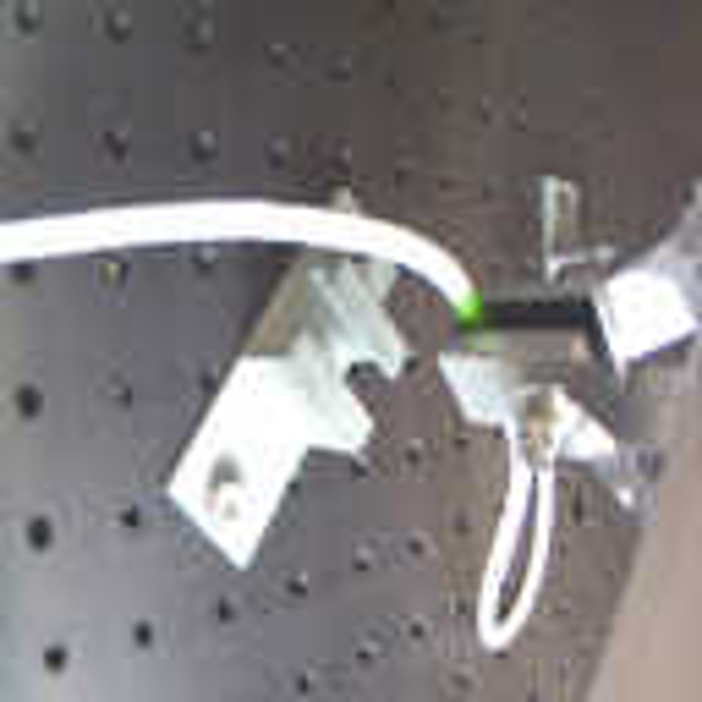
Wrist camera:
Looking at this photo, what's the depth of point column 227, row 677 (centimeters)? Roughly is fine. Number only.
16

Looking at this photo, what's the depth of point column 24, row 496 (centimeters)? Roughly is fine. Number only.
13

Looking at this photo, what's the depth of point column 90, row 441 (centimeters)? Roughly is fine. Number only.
14

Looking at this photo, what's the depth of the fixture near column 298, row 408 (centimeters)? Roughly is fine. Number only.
16

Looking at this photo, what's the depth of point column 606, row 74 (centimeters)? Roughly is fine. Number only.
31

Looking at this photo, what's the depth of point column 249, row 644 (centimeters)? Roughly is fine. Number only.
16

